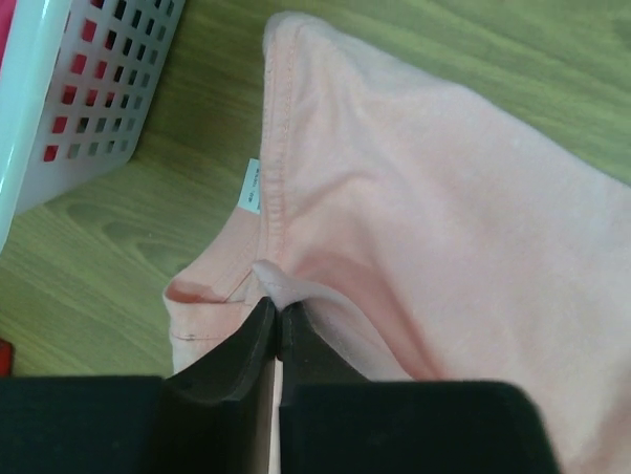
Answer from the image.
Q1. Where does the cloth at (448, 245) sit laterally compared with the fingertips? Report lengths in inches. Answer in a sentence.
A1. I'd say 2.9 inches to the right.

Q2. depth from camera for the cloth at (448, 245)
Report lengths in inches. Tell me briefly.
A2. Roughly 7.1 inches.

